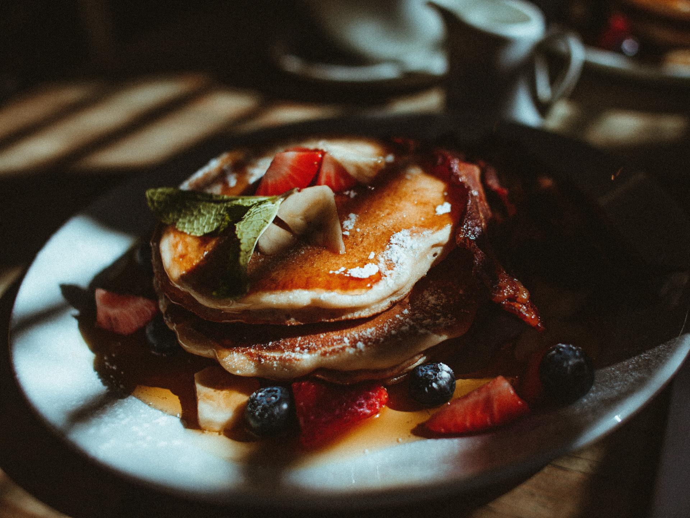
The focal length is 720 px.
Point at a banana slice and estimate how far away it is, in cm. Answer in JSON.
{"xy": [306, 222], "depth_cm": 26.9}
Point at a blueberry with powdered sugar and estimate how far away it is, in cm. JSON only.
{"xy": [432, 384], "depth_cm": 24.5}
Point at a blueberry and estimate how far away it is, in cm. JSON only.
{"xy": [566, 373], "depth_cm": 23.0}
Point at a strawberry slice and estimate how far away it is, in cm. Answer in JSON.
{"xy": [480, 409], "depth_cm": 23.1}
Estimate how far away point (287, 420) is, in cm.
24.3
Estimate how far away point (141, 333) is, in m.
0.28
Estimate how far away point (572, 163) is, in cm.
33.6
